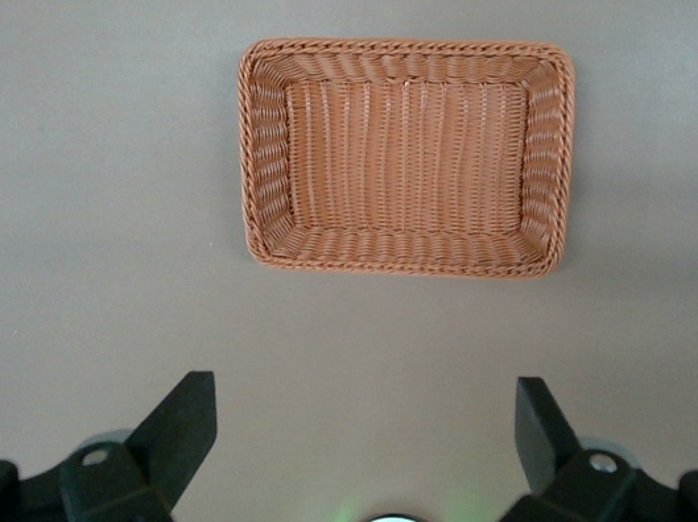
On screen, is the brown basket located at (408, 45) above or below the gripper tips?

The brown basket located at (408, 45) appears above the gripper tips in the photo.

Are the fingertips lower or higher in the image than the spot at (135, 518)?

The fingertips are higher in the image.

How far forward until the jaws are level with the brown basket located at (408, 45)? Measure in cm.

Something like 36.9 cm.

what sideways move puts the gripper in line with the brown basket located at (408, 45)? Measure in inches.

0.8 in to the right.

